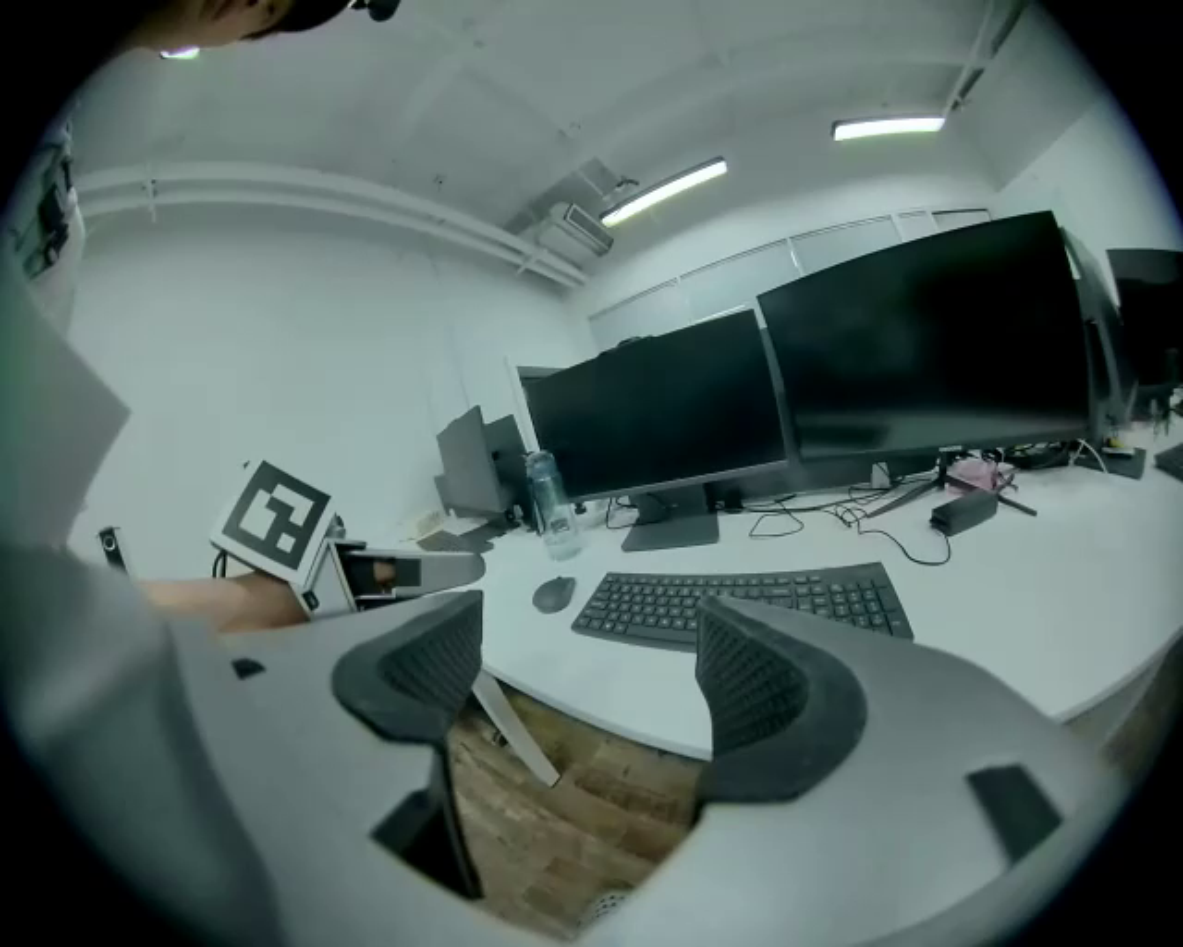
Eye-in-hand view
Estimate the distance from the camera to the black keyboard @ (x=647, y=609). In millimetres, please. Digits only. 361
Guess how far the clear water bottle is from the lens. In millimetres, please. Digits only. 623
